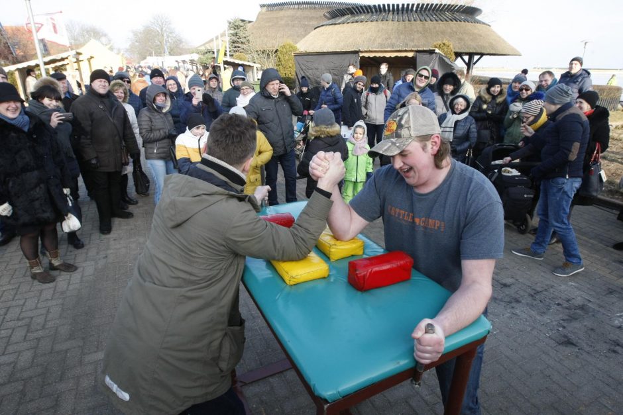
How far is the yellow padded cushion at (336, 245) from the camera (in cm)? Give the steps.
Opposite edges: (318, 240), (363, 254)
Actual size ≈ 26.6 cm
Size in the image = √((363 − 318)² + (254 − 240)²) = 47 px
Focal length ≈ 350 px
Distance from the camera = focal length × actual size / size in the image = 350 × 26.6 / 47 = 198.1 cm
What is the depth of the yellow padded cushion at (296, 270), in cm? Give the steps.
Opposite edges: (277, 273), (326, 262)
Actual size ≈ 24.2 cm
Size in the image = √((326 − 277)² + (273 − 262)²) = 50 px
Distance from the camera = focal length × actual size / size in the image = 350 × 24.2 / 50 = 169.4 cm
